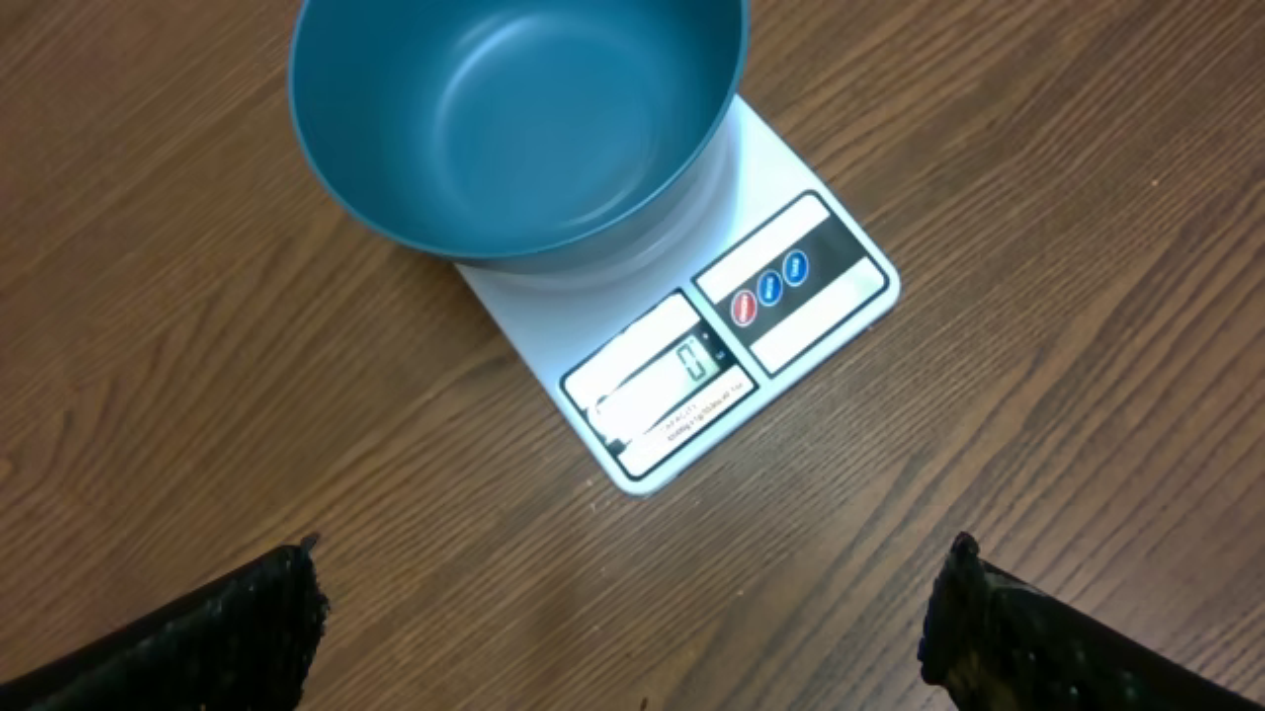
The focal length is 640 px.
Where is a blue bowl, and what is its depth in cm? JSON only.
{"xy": [506, 117], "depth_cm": 29.1}
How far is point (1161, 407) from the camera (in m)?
0.27
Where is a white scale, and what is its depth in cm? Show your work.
Position in the image: (665, 336)
Edge pixels: (545, 388), (821, 182)
Span in pixels = sqrt((821 - 545)^2 + (388 - 182)^2) = 344 px
Real span: about 15.1 cm
Distance from the camera = focal length * real span / span in pixels = 640 * 15.1 / 344 = 28.1 cm
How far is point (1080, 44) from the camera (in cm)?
30.3
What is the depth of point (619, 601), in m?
0.28
